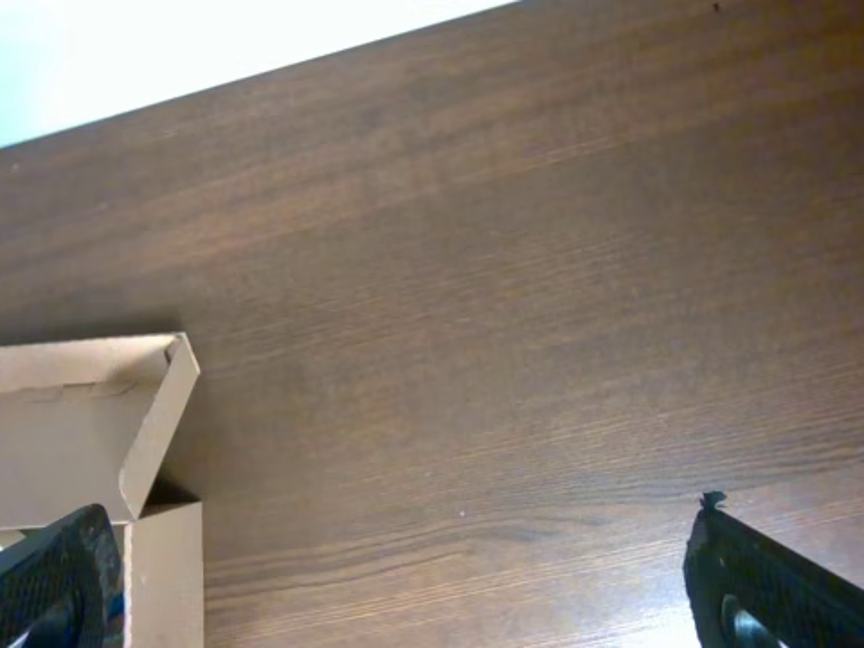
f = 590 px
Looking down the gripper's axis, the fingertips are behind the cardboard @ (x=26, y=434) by 27.5 cm.
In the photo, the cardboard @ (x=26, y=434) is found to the left of the gripper.
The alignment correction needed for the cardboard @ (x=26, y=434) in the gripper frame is 27.6 cm left and 17.8 cm down.
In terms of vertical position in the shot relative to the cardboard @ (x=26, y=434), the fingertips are further down.
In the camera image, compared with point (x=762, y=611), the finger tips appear higher.
